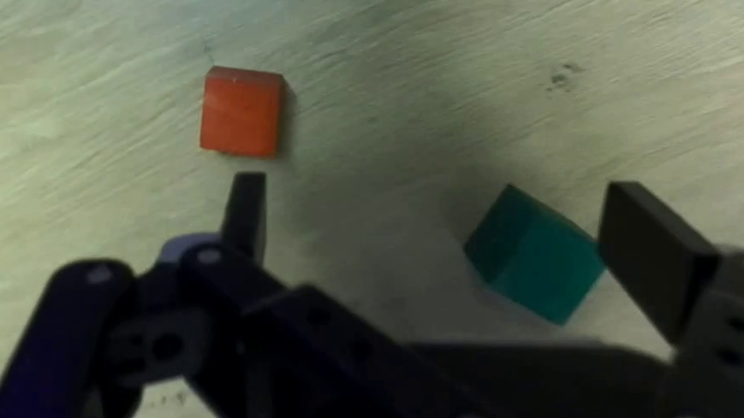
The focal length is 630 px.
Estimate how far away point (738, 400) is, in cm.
7.5
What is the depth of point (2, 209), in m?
0.360
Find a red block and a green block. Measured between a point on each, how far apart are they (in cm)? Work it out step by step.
Red block: at (241, 112), depth: about 32.3 cm
Green block: at (536, 255), depth: about 33.0 cm
Offset across the image: about 17.2 cm
Depth offset = 33.0 - 32.3 = 0.7 cm
Straight-line distance = sqrt(offset across the image^2 + depth offset^2) = sqrt(17.2^2 + 0.7^2) = 17.2 cm
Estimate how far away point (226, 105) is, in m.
0.322
